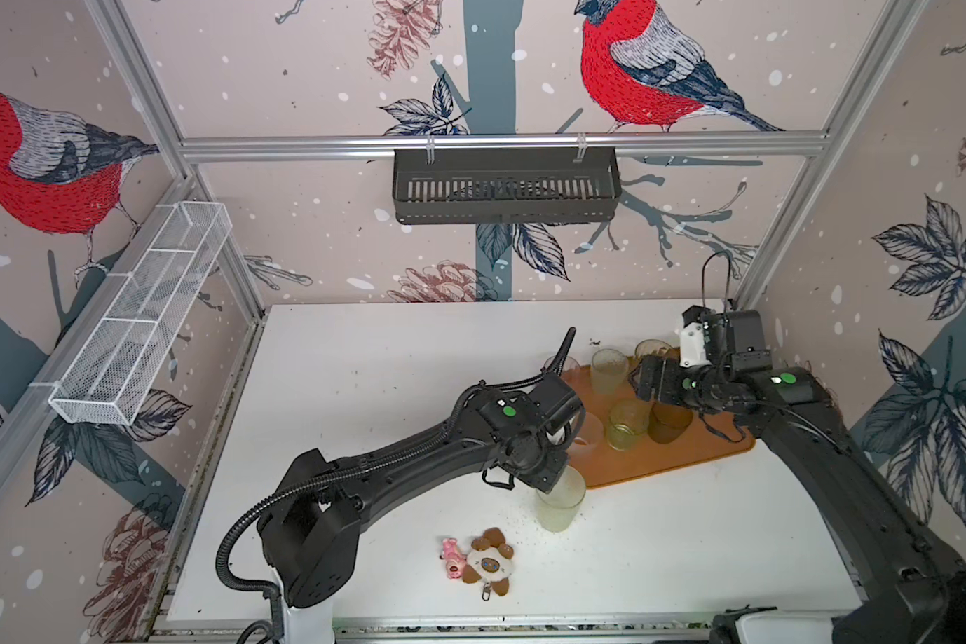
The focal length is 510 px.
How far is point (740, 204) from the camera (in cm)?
106.5
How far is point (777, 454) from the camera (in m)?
0.538
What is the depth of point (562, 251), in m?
1.166
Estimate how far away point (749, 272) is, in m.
1.193
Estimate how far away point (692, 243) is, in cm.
114.4
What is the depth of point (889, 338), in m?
0.808
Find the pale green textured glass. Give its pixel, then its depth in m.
(608, 366), 1.058 m
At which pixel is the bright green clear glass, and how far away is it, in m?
(627, 424), 0.999 m
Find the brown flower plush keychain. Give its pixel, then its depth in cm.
(489, 557), 82.2 cm
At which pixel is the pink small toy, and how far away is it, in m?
(455, 560), 0.814 m
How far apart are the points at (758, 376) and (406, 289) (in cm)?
84.6
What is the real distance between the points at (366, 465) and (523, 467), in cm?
27.2
